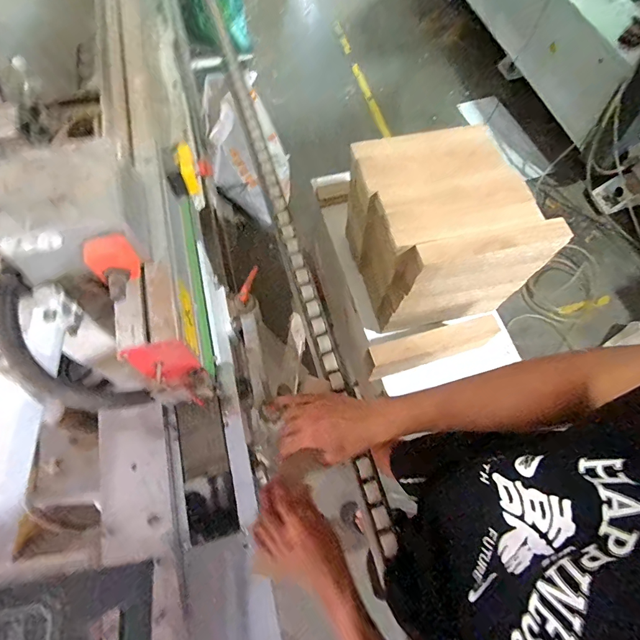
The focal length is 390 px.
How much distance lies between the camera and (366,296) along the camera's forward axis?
39.88 inches

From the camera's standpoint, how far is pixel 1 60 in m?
1.112

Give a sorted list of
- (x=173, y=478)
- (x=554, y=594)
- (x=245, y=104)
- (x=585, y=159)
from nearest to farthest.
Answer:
(x=554, y=594) → (x=173, y=478) → (x=245, y=104) → (x=585, y=159)

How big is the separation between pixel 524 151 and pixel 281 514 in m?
2.395

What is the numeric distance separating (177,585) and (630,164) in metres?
2.398

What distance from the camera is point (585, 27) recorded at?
181.8 cm

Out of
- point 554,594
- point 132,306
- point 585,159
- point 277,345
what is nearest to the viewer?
point 554,594

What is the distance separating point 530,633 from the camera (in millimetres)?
283

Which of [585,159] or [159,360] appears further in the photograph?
[585,159]

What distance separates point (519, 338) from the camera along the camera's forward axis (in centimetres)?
184.0

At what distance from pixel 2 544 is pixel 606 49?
2560 mm

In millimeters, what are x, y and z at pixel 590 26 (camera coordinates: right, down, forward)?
(1244, -1349, 1794)

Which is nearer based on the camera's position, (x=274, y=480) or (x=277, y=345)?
(x=274, y=480)

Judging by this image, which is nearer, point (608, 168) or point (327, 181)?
point (327, 181)

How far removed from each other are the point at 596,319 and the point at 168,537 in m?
2.026

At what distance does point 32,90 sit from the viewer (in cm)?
116.9

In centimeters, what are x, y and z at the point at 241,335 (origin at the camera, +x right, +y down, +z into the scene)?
(-20.6, 4.0, 102.2)

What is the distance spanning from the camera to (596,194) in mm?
2035

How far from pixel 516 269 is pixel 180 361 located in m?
0.705

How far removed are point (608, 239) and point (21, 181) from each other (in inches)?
98.99

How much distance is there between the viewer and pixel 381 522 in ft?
2.219

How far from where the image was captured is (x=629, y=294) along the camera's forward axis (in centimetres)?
211.3

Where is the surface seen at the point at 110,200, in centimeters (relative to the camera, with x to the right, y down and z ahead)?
(-26.7, -15.3, 49.8)
